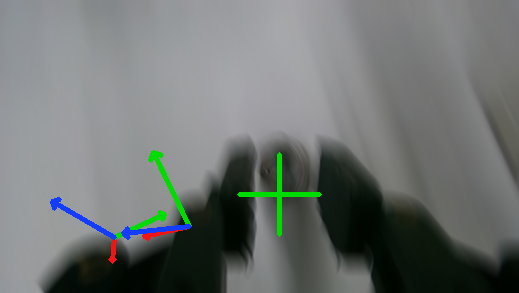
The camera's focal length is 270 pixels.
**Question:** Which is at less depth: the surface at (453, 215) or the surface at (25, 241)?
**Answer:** the surface at (453, 215)

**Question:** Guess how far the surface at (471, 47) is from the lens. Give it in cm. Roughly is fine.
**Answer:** roughly 13 centimetres

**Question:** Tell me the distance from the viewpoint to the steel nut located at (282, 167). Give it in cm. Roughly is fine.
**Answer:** roughly 13 centimetres

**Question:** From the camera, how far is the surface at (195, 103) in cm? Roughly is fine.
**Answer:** roughly 14 centimetres

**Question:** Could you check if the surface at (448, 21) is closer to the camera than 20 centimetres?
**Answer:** yes

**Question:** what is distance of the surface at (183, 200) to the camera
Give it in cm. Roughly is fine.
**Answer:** roughly 13 centimetres

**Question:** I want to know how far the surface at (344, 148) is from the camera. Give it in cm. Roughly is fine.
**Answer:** roughly 12 centimetres

